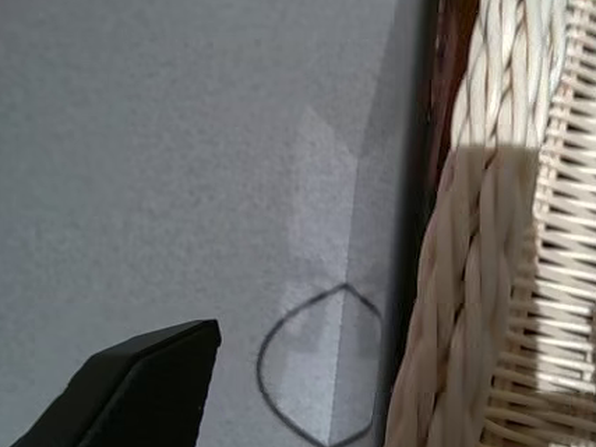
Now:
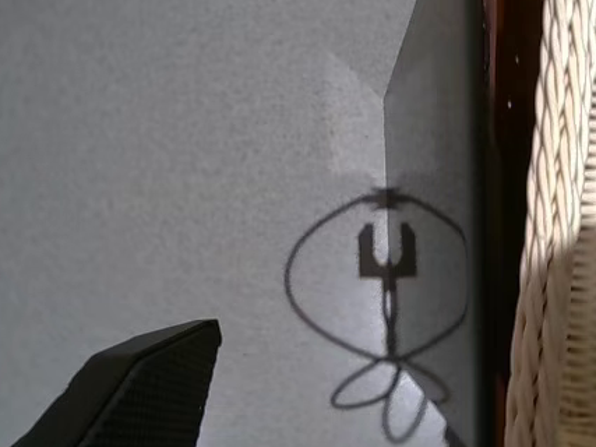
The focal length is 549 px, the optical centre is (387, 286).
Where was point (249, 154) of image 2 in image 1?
[202, 199]
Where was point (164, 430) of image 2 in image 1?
on the gripper
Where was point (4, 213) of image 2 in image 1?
out of view
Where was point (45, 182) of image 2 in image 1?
out of view
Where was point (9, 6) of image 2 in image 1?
out of view
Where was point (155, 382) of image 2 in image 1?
on the gripper
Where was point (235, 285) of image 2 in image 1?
hidden
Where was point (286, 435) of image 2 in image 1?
out of view
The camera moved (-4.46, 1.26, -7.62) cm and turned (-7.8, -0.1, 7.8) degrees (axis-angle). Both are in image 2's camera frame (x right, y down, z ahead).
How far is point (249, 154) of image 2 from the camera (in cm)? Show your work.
Match in image 1: (202, 199)
Lens distortion: small
Corrected for the turn = (202, 199) rotated by (7.8, 0.1, -7.8) degrees = (182, 148)
Shift in x = 182 − 249 = -67 px
Pixels from centre = 182 − 387 = -205 px
Depth = (focal length × move right − pixels from centre × move ahead) / shift = (549 × (-4.46) − (-205) × (-7.62)) / (-67) = (-2448.54 − 1562.1) / (-67) = -4010.64 / (-67) = 59.9 cm
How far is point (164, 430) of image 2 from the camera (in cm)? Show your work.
Match in image 1: it moves with the camera, so can't triangulate
Depth ≈ 8.9 cm
